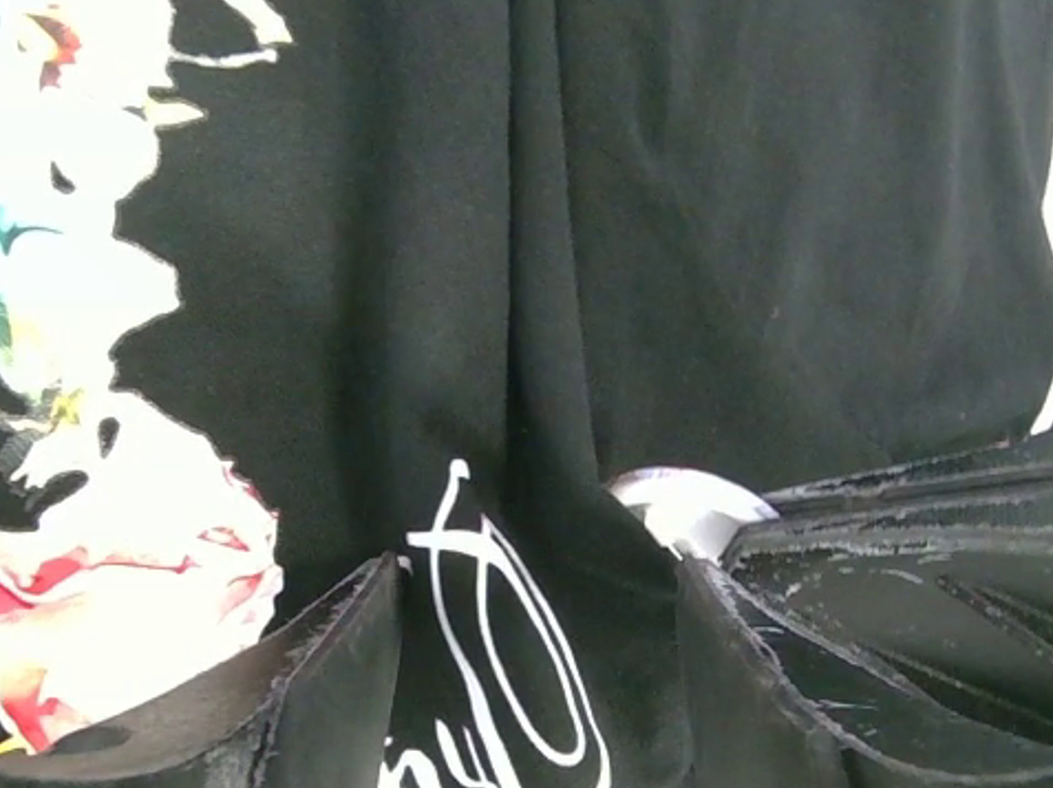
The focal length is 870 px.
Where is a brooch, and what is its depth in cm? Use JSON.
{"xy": [683, 504], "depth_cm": 14.7}
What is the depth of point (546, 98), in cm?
14.2
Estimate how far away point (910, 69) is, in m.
0.214
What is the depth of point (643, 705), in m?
0.179
